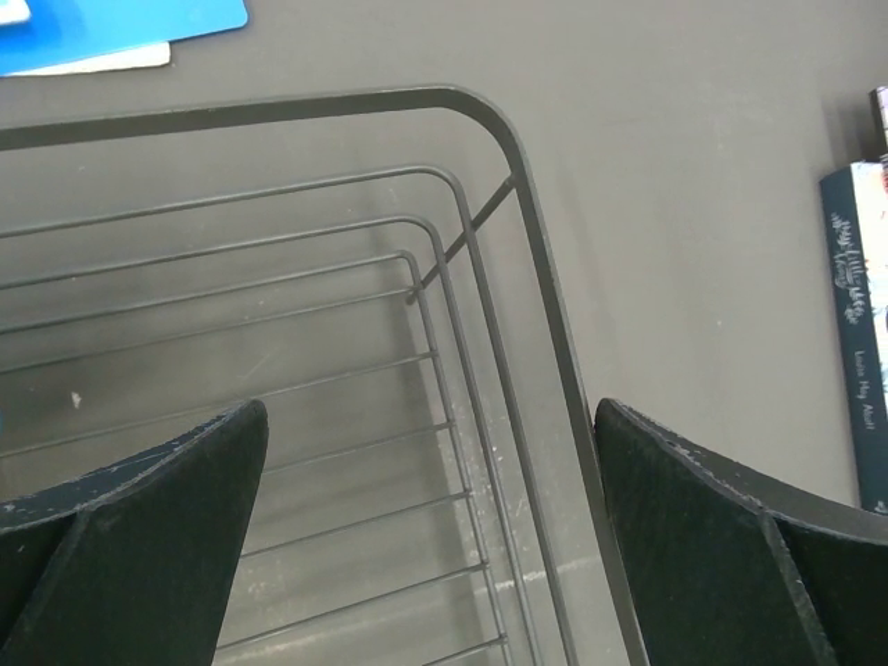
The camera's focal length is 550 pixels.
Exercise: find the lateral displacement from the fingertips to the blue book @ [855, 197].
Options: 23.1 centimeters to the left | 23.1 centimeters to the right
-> 23.1 centimeters to the right
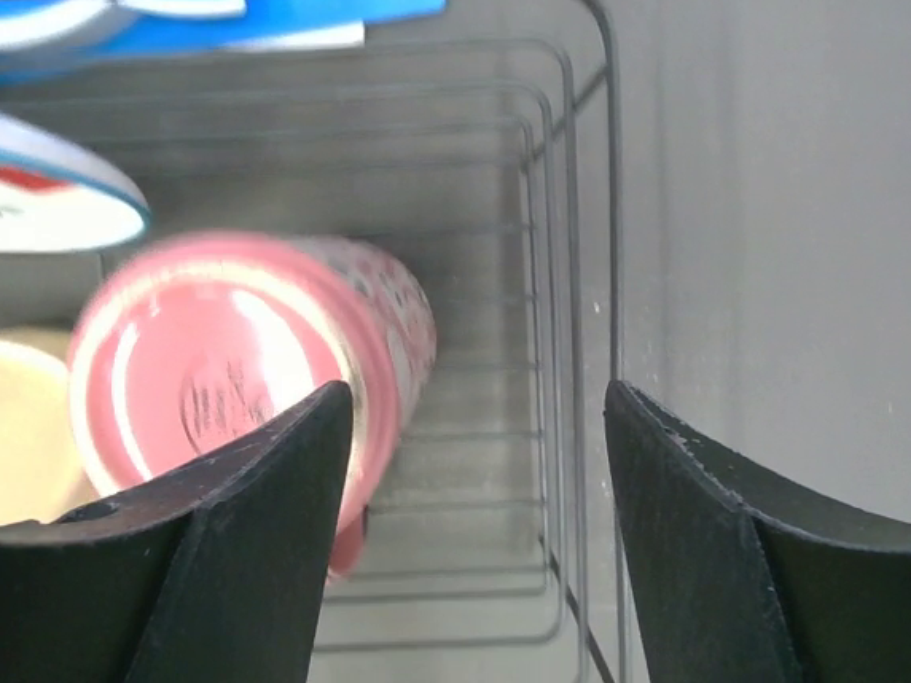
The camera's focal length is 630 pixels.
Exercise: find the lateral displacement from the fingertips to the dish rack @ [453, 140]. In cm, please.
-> 1.5 centimeters to the left
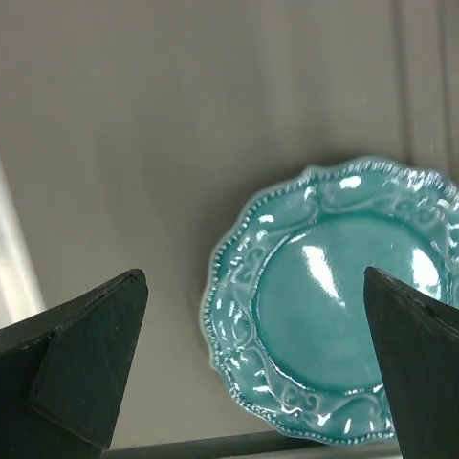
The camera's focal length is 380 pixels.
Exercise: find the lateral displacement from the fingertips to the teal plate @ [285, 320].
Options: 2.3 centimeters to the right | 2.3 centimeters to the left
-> 2.3 centimeters to the right
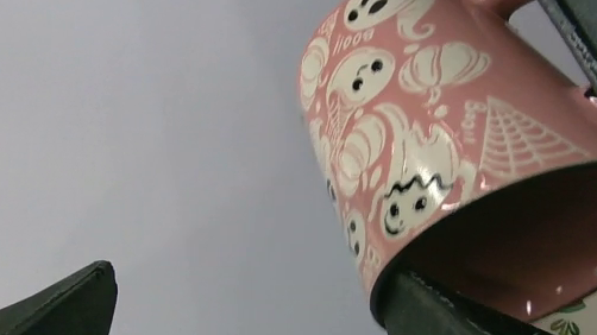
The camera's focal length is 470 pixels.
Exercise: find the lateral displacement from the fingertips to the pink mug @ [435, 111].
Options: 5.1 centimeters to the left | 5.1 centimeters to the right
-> 5.1 centimeters to the right
